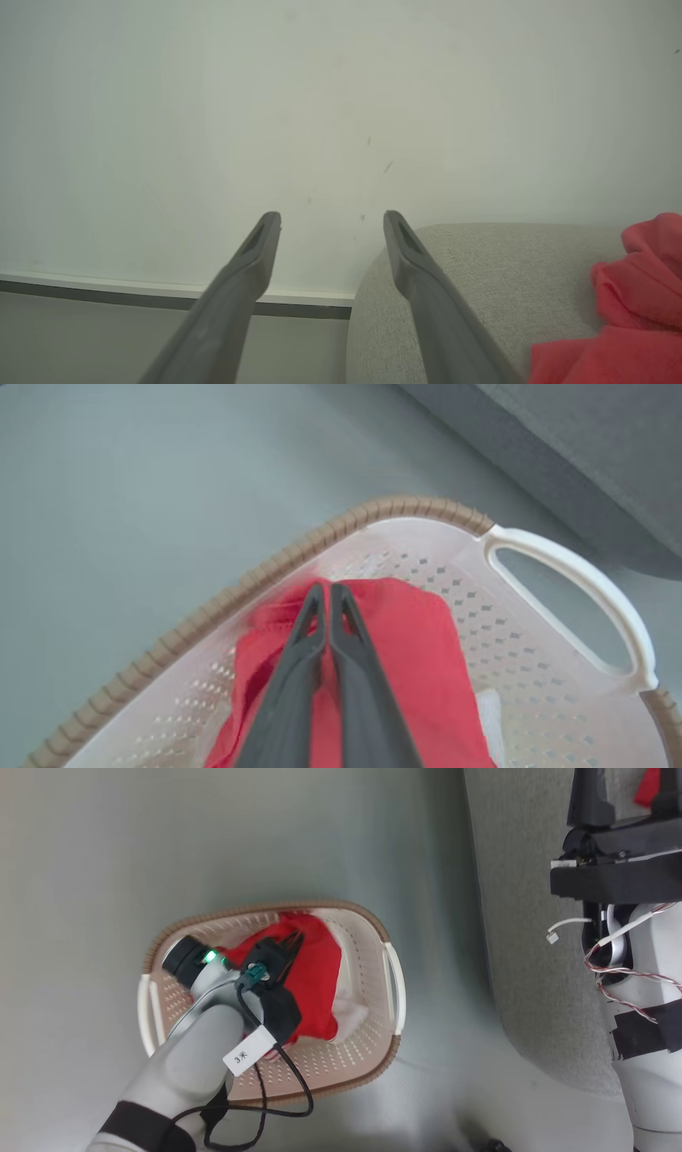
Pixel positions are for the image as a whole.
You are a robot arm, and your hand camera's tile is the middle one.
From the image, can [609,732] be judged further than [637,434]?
No

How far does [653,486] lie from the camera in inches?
8.96

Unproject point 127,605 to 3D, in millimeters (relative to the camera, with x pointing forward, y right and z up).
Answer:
(254, -174, -24)

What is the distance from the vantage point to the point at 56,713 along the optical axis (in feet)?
0.720

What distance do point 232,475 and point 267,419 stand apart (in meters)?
0.080

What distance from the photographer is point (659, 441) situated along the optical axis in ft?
0.686

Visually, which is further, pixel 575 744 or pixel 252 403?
pixel 252 403

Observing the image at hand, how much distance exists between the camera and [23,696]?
21.6 cm

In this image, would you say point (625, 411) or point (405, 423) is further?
point (405, 423)

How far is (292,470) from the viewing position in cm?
33.1

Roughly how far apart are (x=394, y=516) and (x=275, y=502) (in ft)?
0.560

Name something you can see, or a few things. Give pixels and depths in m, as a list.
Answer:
- laundry basket [403,507]: 0.176 m

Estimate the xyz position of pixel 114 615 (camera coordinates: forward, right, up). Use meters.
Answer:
(0.249, -0.182, -0.032)

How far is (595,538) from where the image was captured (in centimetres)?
29.4

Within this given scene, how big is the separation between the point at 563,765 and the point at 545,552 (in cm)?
13.4

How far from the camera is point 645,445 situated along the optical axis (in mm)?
216

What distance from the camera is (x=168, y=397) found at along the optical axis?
1.054 feet
